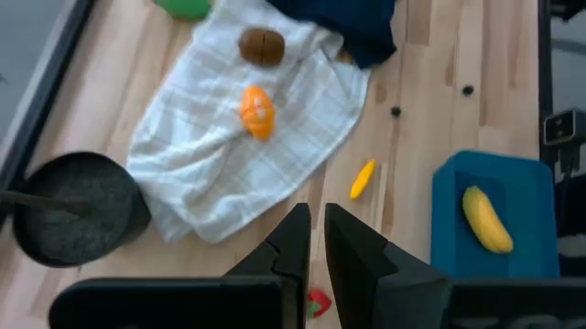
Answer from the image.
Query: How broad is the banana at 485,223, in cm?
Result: 3.5 cm
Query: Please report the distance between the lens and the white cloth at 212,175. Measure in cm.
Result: 38.7 cm
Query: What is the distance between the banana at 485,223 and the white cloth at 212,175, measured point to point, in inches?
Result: 14.2 in
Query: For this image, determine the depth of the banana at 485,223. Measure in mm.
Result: 384 mm
